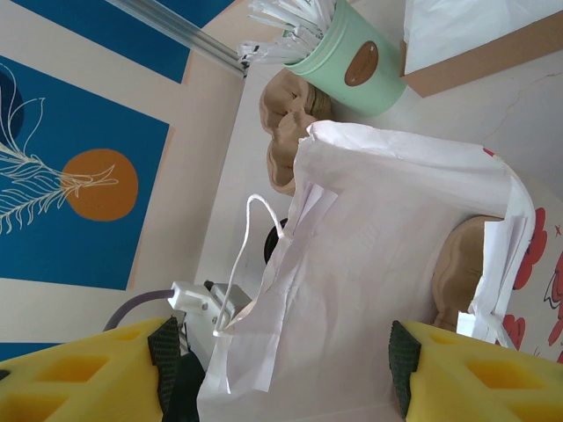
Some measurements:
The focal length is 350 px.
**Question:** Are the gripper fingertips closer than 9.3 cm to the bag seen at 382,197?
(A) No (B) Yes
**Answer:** A

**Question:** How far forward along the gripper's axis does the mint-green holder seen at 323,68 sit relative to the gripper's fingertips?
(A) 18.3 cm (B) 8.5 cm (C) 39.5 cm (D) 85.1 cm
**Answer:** C

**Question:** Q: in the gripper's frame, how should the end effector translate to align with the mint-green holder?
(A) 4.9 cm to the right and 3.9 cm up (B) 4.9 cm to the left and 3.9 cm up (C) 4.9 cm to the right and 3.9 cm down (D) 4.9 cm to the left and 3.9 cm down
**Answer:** A

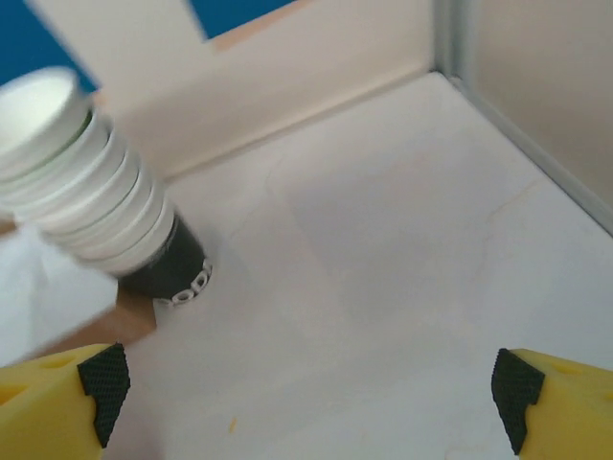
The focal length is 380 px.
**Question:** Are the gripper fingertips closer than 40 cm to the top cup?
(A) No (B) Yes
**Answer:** B

